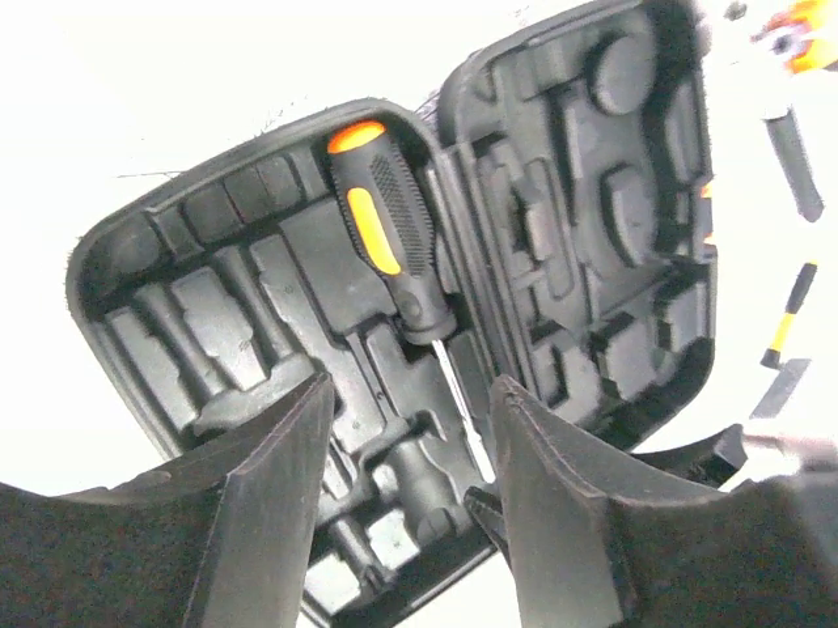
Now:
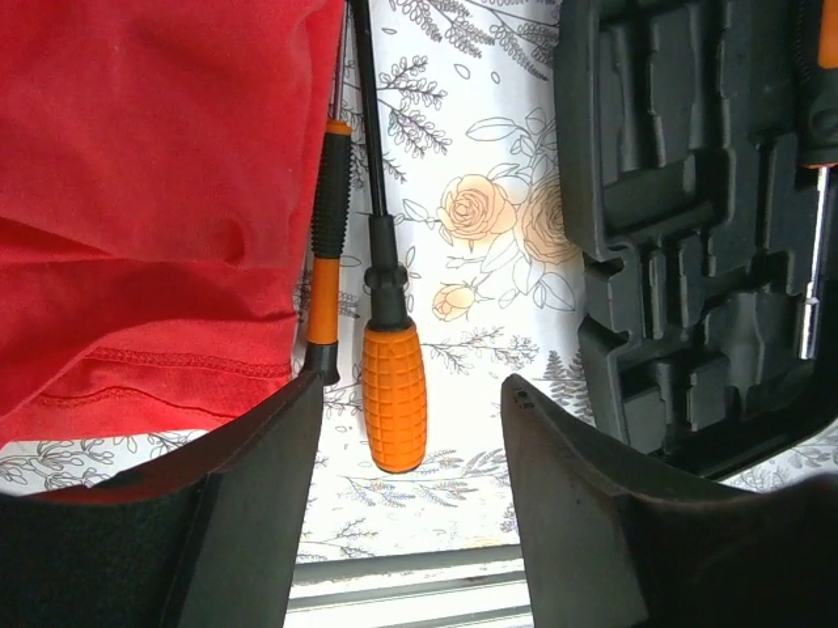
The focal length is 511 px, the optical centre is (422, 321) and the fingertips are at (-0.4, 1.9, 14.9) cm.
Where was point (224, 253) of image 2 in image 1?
out of view
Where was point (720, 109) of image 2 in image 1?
[290, 329]
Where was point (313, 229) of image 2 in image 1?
out of view
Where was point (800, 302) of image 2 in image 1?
[465, 438]
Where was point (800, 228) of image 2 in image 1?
[428, 391]
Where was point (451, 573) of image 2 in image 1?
out of view
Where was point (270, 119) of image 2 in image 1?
out of view
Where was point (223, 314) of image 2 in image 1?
out of view
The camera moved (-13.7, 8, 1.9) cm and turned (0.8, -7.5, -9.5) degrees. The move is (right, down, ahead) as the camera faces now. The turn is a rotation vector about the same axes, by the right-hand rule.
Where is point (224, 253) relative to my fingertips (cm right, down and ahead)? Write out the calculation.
Match in image 1: out of view, so can't triangulate
Depth by eye: about 13.4 cm
Right of the camera = (x - centre x) * depth / focal length = (224 - 422) * 13.4 / 511 = -5.2 cm
Down from the camera = (y - centre y) * depth / focal length = (253 - 321) * 13.4 / 511 = -1.8 cm
Offset = (right, down, depth) - fingertips = (-5.2, -1.8, 13.4) - (-0.4, 1.9, 14.9) = (-4.8, -3.7, -1.5) cm
Would the fingertips close on that exact spot? no
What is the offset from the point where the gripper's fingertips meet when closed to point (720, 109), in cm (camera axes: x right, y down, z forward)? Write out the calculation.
Match in image 1: (290, 329)
Lens distortion: small
Corrected for the turn = (290, 329) rotated by (-0.8, 7.5, 9.5) degrees = (359, 320)
Disparity in x = 359 - 720 = -361 px
Pixels from centre = 359 - 422 = -63 px
Depth = (focal length * move right - pixels from centre * move ahead) / disparity = (511 * (-13.7) - (-63) * 1.9) / (-361) = (-7000.7 - (-119.7)) / (-361) = -6881 / (-361) = 19.1 cm
Right of the camera: about 11.3 cm
Down from the camera: about -8.1 cm
Offset = (right, down, depth) - fingertips = (11.3, -8.1, 19.1) - (-0.4, 1.9, 14.9) = (11.7, -10.0, 4.2) cm
Would the fingertips close on that exact spot? no
